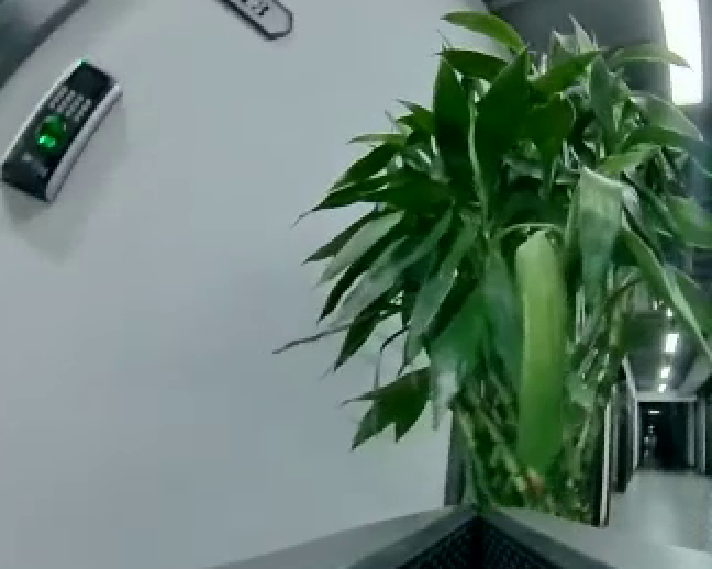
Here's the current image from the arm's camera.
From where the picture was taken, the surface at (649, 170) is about 30.1 cm away.
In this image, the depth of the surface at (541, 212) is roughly 37.4 cm.
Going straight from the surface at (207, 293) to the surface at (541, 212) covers 48.1 cm.
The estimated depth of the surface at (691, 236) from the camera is 30.8 cm.
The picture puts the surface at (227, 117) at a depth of 58.0 cm.
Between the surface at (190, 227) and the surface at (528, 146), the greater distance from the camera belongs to the surface at (190, 227).
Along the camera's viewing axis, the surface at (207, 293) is 51.7 cm out.
